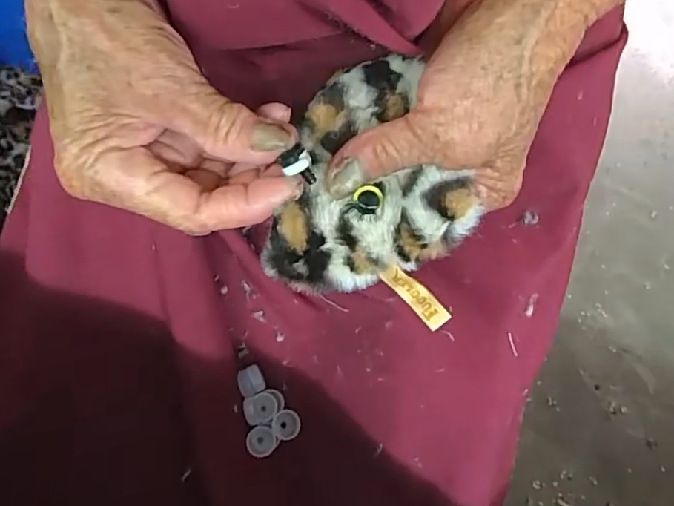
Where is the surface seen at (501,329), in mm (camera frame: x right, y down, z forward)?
(82, 38, 259)

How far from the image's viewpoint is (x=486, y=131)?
192 mm

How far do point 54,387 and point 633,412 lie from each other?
874 mm

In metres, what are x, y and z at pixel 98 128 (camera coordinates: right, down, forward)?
(-0.087, -0.045, 0.189)

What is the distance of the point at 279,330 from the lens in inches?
12.70

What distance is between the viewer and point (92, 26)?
7.15 inches

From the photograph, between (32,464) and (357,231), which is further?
(32,464)

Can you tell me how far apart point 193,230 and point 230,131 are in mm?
41

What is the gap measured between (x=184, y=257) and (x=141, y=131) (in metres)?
0.112

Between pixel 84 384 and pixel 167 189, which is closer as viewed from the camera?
pixel 167 189

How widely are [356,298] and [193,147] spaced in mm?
122

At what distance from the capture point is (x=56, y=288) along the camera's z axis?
0.300 m

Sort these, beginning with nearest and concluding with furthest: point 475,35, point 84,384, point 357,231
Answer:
point 475,35
point 357,231
point 84,384

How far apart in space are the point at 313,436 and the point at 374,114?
186 mm

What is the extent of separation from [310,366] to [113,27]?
210mm

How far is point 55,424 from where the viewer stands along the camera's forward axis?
0.293 metres

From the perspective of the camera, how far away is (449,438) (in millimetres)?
256

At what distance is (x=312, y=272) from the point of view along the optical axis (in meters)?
0.224

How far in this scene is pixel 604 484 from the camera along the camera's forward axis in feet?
2.673

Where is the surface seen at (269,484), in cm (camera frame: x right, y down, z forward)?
(-3.8, 13.0, 29.1)

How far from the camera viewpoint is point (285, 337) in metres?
0.322

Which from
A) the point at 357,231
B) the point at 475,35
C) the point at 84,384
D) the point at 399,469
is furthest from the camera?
the point at 84,384

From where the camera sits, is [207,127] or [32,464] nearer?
[207,127]
